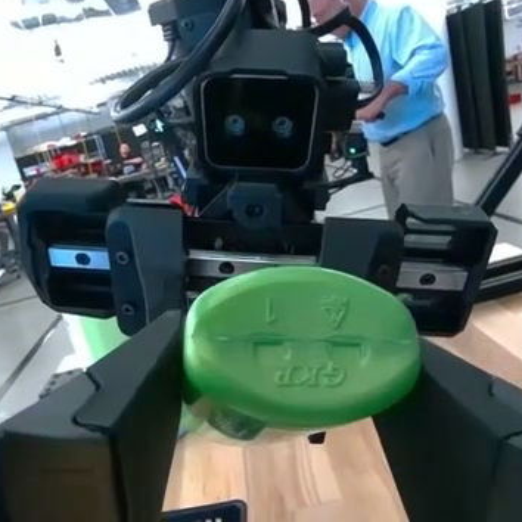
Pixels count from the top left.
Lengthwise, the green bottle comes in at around 0.04 metres.
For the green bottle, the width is 0.03 metres.
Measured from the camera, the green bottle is 0.08 metres away.
